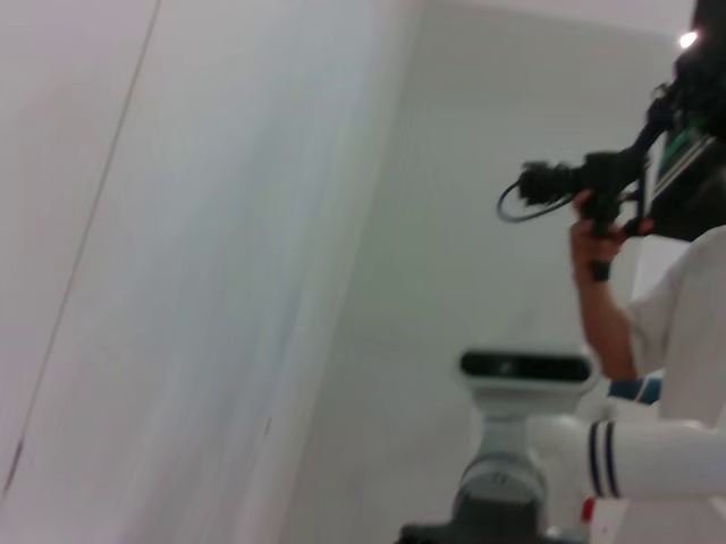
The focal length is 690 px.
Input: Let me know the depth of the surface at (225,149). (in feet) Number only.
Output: 2.9
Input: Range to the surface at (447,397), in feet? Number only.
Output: 5.6
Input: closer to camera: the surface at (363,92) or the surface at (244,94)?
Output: surface at (244,94)
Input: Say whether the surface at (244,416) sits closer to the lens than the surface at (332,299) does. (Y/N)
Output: Y
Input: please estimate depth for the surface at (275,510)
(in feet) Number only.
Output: 5.1
